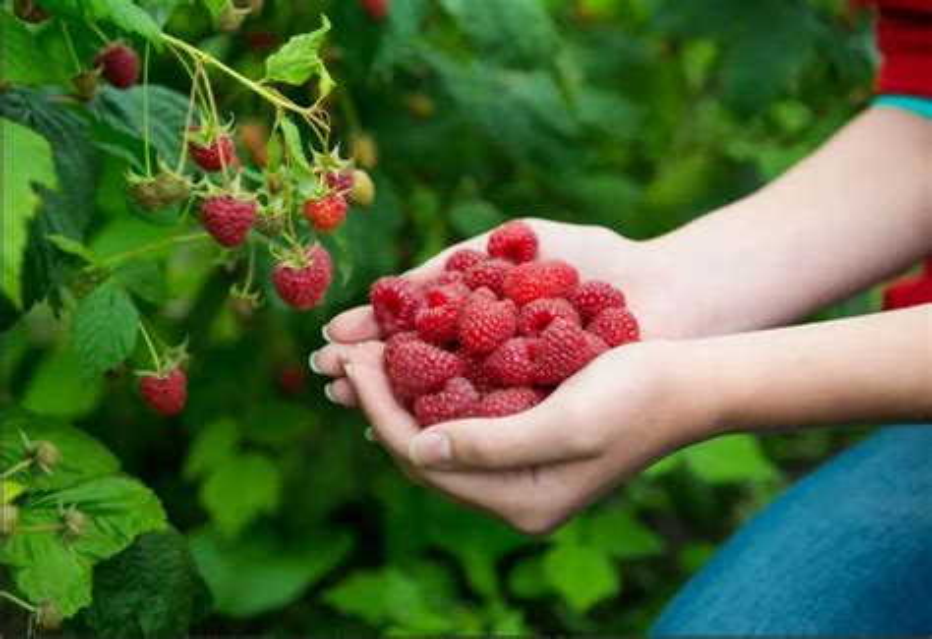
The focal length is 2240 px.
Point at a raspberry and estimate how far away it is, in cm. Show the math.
Position in the image: (539, 282)
Edge pixels: (502, 288), (579, 276)
Span in pixels = sqrt((579 - 502)^2 + (288 - 276)^2) = 78 px
Real span: about 2.4 cm
Depth = focal length * real span / span in pixels = 2240 * 2.4 / 78 = 68.9 cm
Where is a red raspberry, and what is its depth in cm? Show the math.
Position in the image: (421, 368)
Edge pixels: (388, 374), (461, 362)
Span in pixels = sqrt((461 - 388)^2 + (374 - 362)^2) = 74 px
Real span: about 2.2 cm
Depth = focal length * real span / span in pixels = 2240 * 2.2 / 74 = 66.6 cm
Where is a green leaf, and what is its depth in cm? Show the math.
Position in the image: (264, 569)
Edge pixels: (205, 577), (349, 553)
Span in pixels = sqrt((349 - 205)^2 + (577 - 553)^2) = 146 px
Real span: about 6.3 cm
Depth = focal length * real span / span in pixels = 2240 * 6.3 / 146 = 96.7 cm
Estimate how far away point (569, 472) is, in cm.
64.4
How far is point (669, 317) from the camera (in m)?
0.739
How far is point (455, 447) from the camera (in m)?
0.634
